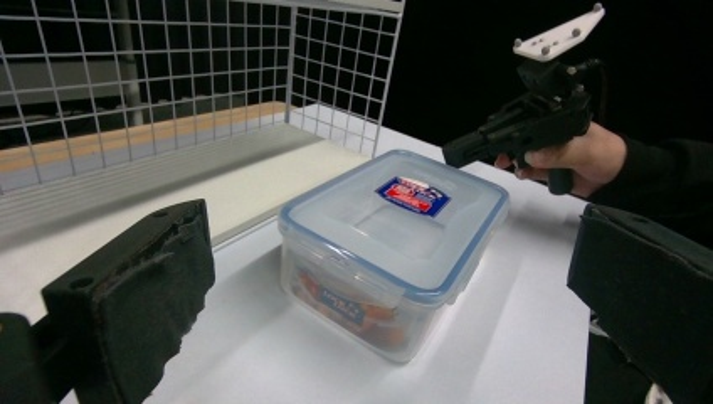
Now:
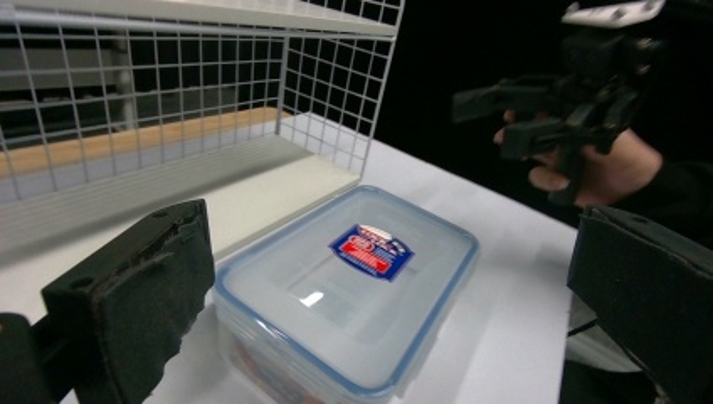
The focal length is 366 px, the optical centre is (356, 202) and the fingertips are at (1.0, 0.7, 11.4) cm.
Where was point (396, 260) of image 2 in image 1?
[435, 202]
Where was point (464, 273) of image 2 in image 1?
[501, 216]
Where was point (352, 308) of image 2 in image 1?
[403, 235]
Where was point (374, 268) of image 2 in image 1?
[417, 207]
